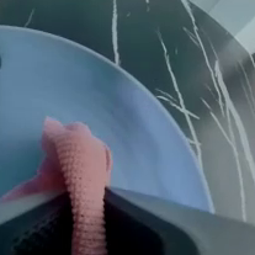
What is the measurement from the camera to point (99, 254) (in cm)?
8.1

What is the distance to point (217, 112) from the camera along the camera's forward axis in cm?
22.0

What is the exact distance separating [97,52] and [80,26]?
0.129 ft

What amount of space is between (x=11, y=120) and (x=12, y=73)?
0.113 ft

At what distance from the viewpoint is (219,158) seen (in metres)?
0.193

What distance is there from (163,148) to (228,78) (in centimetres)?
20.7

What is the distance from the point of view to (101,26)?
0.617ft

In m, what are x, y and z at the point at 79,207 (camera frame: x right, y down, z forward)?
(-0.022, 0.039, 0.085)

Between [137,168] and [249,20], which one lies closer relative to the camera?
[137,168]

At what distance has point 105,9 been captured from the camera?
0.671 feet

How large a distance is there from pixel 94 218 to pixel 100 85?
0.087 metres

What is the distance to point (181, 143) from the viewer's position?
134mm

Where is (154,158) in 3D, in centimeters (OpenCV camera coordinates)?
(2.0, 2.2, 13.6)

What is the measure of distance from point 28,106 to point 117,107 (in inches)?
2.51

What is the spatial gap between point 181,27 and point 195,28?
0.128 ft

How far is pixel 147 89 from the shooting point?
0.181 m

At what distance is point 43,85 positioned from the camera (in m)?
0.120

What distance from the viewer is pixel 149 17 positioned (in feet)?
0.789

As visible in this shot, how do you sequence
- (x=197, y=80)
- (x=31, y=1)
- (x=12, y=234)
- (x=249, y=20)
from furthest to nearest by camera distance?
(x=249, y=20) → (x=197, y=80) → (x=31, y=1) → (x=12, y=234)

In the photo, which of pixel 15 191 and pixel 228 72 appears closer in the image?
pixel 15 191

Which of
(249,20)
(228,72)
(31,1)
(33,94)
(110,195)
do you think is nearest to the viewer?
(110,195)

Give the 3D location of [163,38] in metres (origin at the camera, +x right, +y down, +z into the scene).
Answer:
(0.051, -0.117, 0.232)

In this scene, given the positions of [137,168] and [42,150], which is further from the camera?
[137,168]
